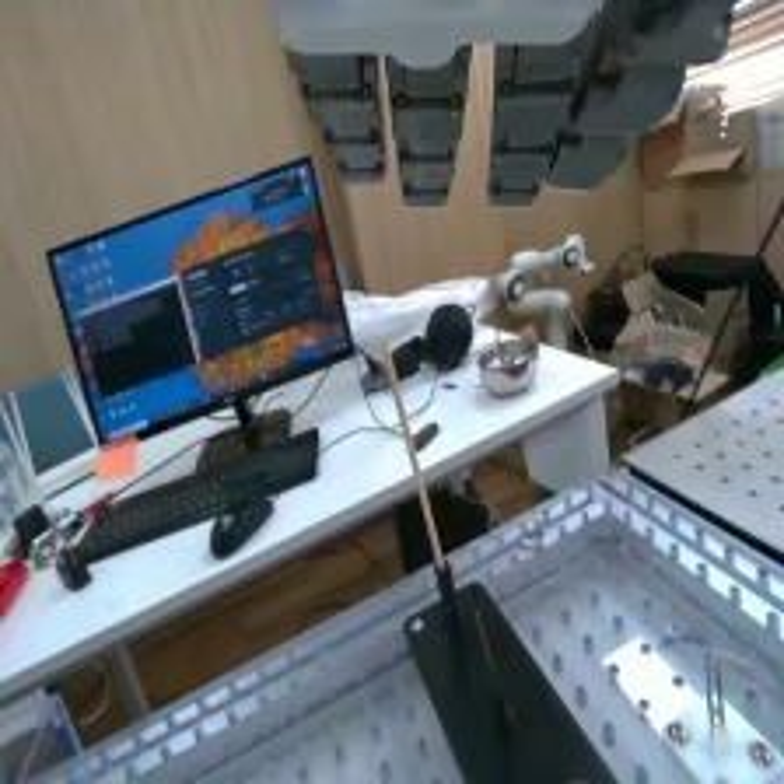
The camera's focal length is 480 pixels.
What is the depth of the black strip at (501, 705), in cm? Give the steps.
Real size ≈ 6.7 cm
Opposite edges: (448, 742), (543, 677)
Size in the image = √((543 - 448)² + (742 - 677)²) = 115 px
Depth = focal length × real size / size in the image = 480 × 6.7 / 115 = 28.0 cm
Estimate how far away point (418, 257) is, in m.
2.618
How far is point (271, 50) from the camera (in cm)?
252.7
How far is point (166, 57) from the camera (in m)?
2.378
